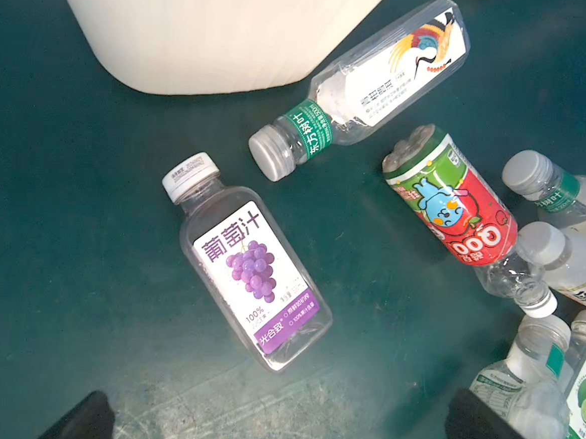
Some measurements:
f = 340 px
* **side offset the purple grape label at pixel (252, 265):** 2.0 cm to the left
